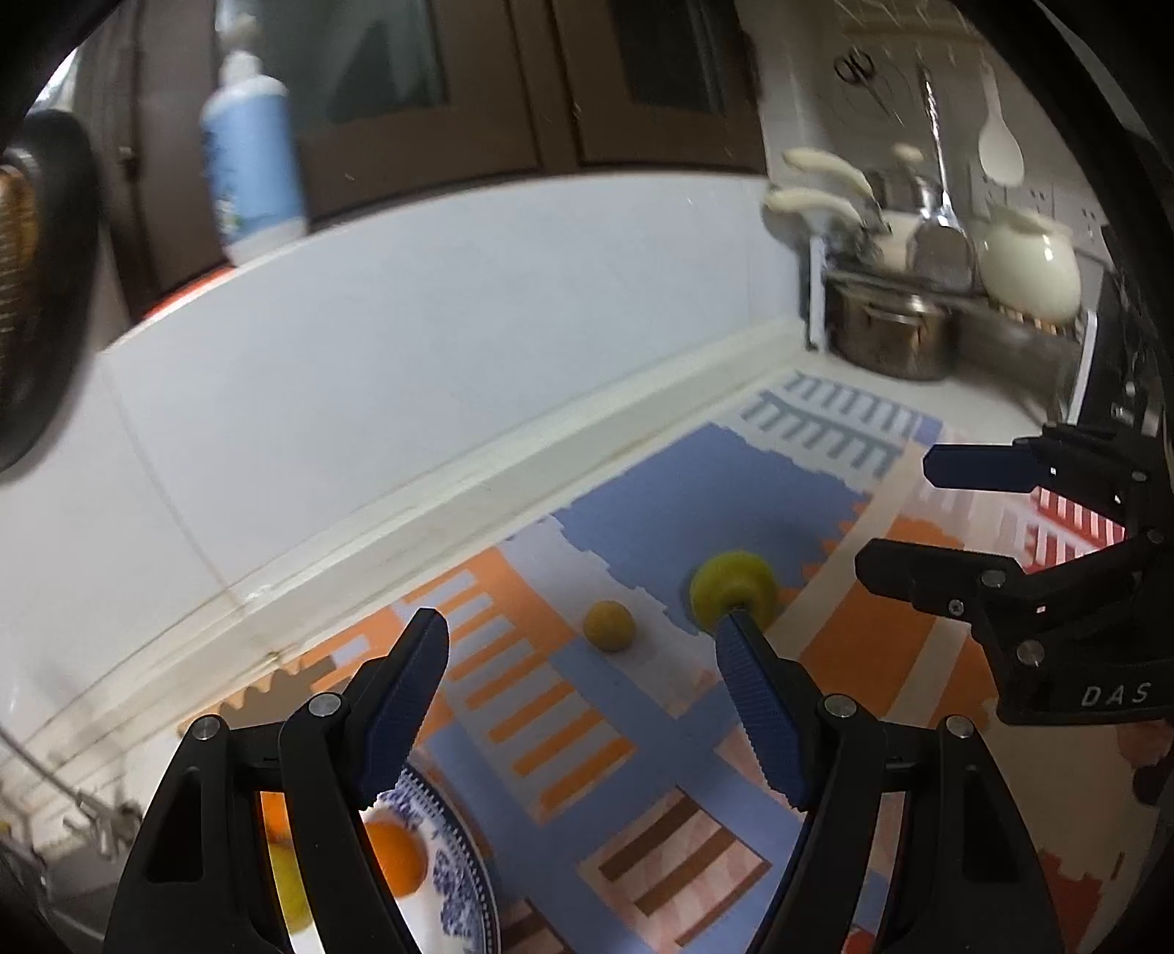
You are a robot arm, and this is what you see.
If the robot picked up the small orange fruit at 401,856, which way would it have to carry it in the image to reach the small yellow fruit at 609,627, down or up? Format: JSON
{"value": "up"}
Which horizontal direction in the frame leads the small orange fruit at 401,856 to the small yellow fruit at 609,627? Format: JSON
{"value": "right"}
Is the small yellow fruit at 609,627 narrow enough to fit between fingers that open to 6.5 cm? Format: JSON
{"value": true}
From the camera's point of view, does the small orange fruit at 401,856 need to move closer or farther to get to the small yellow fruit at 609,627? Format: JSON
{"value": "farther"}
